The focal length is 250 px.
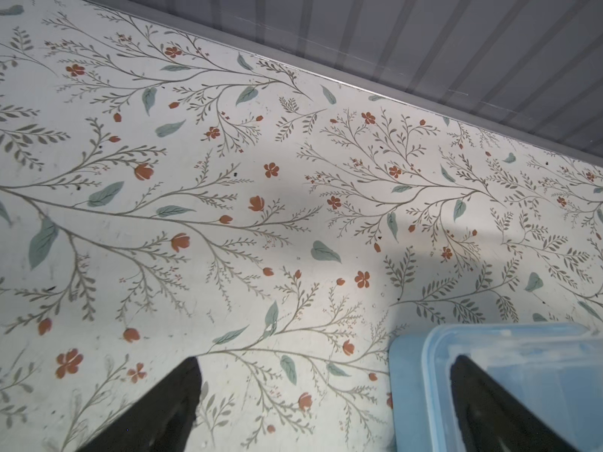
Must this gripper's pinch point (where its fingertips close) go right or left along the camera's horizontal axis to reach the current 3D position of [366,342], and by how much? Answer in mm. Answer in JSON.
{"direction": "right", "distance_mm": 53}

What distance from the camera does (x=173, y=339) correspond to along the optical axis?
21.2 cm

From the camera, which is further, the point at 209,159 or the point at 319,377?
the point at 209,159

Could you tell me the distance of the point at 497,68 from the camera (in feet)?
1.044

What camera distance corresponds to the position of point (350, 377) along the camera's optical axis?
8.61 inches

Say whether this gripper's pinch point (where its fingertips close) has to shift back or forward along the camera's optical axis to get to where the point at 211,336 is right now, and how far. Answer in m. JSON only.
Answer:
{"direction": "forward", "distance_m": 0.122}

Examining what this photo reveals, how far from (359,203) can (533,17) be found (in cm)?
28.1

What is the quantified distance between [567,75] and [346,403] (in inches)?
18.40

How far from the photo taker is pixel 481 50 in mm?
305

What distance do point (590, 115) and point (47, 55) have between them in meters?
0.693

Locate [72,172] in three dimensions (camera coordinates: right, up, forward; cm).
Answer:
(-19.9, 4.4, 24.4)

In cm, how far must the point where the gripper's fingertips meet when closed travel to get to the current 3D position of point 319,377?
14.1

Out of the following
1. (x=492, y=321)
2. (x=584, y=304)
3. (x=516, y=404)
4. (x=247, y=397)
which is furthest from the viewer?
(x=584, y=304)

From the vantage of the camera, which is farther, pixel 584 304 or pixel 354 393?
pixel 584 304

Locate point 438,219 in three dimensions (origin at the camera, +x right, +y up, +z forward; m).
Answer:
(0.163, 0.007, 0.286)

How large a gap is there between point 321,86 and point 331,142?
8.0 cm

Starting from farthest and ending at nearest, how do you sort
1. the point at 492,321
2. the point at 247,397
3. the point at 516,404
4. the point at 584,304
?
the point at 584,304, the point at 492,321, the point at 247,397, the point at 516,404

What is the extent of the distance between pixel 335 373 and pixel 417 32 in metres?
0.376

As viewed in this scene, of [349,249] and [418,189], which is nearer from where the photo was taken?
[349,249]

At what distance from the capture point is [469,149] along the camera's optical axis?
331 mm

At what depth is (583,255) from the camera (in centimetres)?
30.2

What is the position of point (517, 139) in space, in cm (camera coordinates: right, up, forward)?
(33.0, 12.3, 35.6)

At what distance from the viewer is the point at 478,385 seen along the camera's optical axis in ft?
0.239

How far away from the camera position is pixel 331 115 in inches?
12.26

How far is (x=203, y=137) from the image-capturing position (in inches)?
10.82

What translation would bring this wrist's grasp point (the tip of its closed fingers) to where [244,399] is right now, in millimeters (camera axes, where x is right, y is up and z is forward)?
(-52, -76, 111)

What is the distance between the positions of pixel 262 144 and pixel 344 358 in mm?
218
